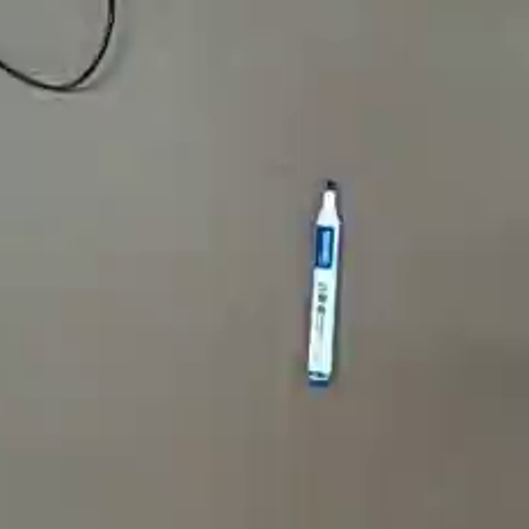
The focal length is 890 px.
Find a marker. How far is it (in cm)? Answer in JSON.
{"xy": [330, 227], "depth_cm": 59.7}
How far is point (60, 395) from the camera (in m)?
0.616
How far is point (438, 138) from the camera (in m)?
0.590
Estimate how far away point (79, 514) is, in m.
0.623
